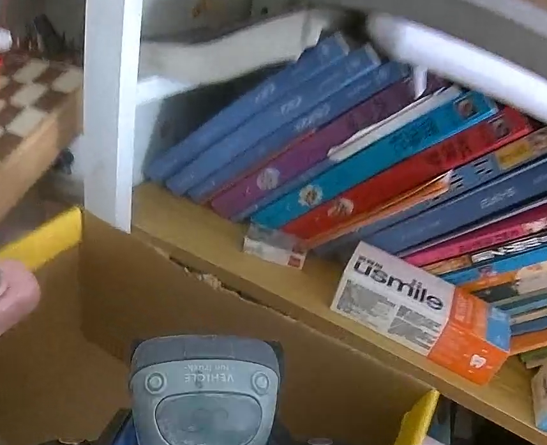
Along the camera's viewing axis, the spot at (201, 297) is 263 millimetres out.
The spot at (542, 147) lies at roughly 311 millimetres from the camera.
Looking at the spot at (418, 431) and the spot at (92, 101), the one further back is the spot at (92, 101).
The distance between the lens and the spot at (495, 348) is 326 millimetres.
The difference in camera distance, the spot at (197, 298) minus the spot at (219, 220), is -181 millimetres.
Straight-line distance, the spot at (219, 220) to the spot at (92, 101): 162 millimetres.
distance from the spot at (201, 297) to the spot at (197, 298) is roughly 2 millimetres
